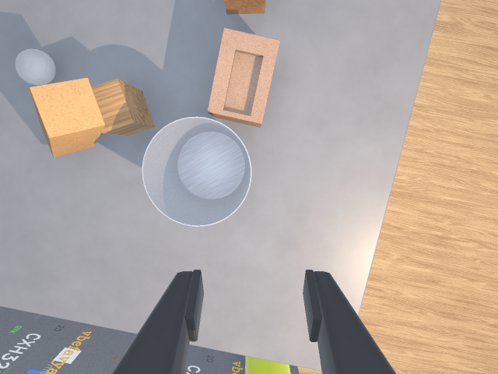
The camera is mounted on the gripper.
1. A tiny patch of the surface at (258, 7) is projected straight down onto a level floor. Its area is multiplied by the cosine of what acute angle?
roughly 90°
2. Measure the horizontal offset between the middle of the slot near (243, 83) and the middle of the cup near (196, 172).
roughly 3.8 inches
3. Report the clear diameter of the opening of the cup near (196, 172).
roughly 3.9 inches
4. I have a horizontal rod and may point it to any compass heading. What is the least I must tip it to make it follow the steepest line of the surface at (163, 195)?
roughly 88°
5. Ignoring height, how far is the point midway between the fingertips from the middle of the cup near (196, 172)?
roughly 2.1 inches
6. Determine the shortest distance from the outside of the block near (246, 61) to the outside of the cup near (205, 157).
roughly 0.4 inches
